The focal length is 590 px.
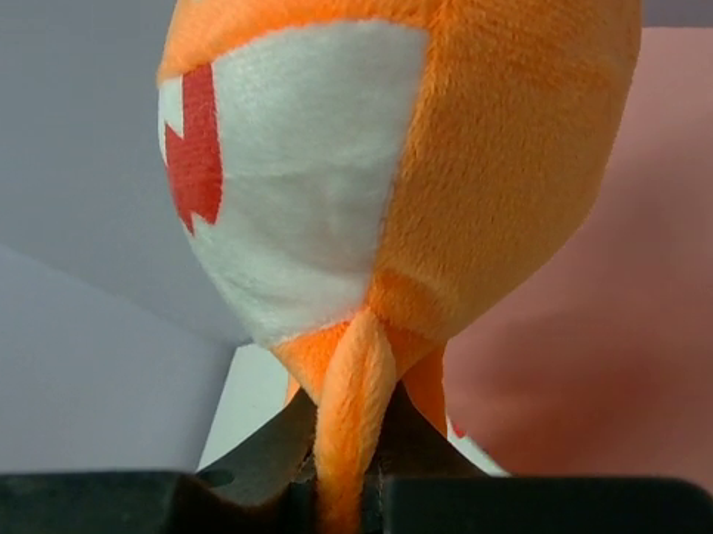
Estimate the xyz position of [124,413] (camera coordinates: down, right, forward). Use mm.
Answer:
(256, -402, 1014)

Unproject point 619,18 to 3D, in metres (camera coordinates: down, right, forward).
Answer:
(-0.040, 0.043, 0.094)

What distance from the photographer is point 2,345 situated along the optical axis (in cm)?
91.7

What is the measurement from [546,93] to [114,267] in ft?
3.193

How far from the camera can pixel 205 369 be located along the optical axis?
113.7 cm

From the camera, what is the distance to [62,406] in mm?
951

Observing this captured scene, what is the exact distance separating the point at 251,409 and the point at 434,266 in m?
0.959

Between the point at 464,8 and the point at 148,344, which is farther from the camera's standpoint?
the point at 148,344

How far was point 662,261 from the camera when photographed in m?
0.182

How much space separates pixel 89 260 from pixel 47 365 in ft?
0.600

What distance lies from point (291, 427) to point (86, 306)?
3.384 ft

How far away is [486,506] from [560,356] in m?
0.171

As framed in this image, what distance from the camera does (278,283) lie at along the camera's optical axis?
0.326 ft

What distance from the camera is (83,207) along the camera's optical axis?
818mm

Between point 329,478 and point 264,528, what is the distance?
3.4cm

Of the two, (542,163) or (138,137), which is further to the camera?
(138,137)

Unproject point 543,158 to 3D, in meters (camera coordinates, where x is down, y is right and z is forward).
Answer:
(-0.018, 0.030, 0.094)

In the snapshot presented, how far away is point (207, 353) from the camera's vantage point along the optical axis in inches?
45.19

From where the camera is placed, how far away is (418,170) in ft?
0.286

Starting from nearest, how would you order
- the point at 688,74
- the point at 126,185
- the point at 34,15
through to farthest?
the point at 688,74 < the point at 34,15 < the point at 126,185

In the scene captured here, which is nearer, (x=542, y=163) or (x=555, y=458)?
(x=542, y=163)

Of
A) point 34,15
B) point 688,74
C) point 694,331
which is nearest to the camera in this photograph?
point 694,331

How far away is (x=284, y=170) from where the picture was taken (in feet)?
0.294
